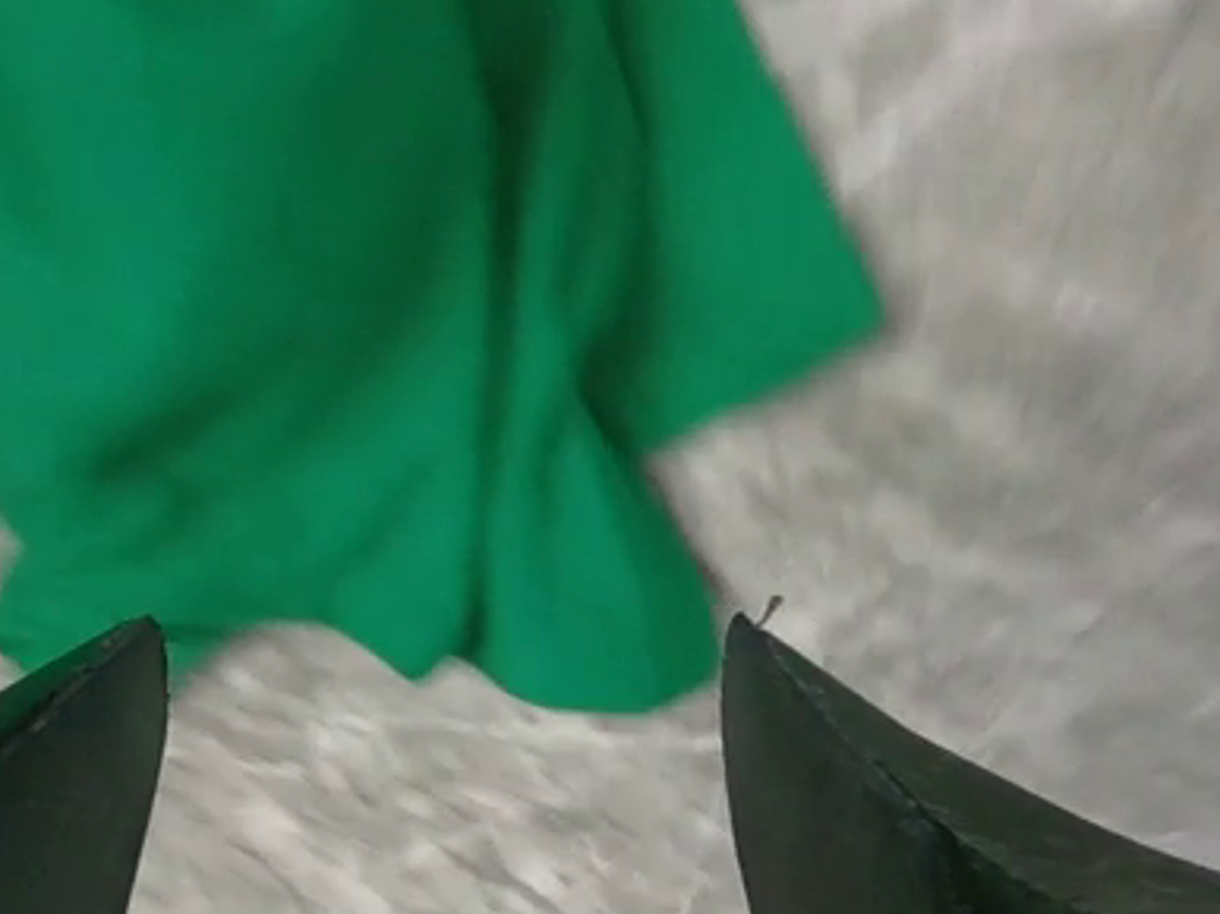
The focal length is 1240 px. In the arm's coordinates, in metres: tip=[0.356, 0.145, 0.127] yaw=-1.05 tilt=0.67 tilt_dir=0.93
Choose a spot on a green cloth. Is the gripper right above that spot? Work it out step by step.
Green cloth: at (307, 133)
Going straight down, the gripper lands at: (613, 466)
Error right in the image ≈ -0.049 m
Error up in the image ≈ 0.061 m
Image right, in the arm's axes = (cos(yaw), sin(yaw)) = (cos(-1.05), sin(-1.05)) = (0.498, -0.867)
Image up, in the arm's axes = (-sin(yaw), cos(yaw)) = (0.867, 0.498)
Move = error right * image right + error up * image up = -0.049 * (0.498, -0.867) + 0.061 * (0.867, 0.498) = (0.028, 0.073) m
Goal = tip + move = (0.356, 0.145) + (0.028, 0.073) = (0.384, 0.218) m
Distance to move = sqrt(0.028^2 + 0.073^2) = 0.078 m
Lined up (within 0.02 m)? 0.078 >= 0.02, so no
